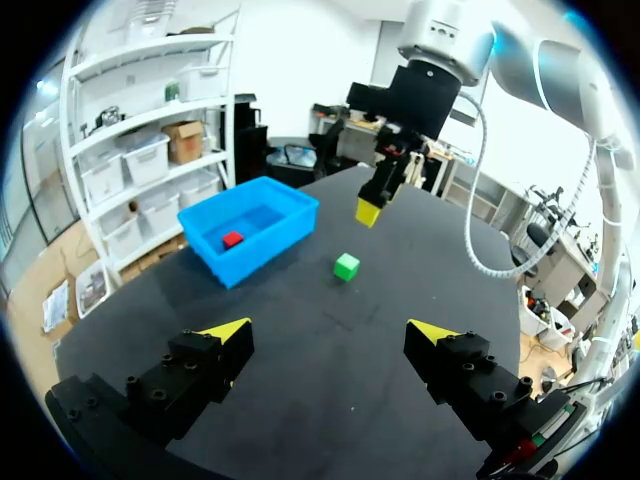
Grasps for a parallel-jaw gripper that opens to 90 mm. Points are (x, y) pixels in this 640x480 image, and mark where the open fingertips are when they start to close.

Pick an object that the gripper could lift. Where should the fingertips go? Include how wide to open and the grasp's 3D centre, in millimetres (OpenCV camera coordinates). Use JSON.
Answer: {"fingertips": [[333, 263], [358, 278]], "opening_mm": 52, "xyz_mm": [29, 45, 362]}

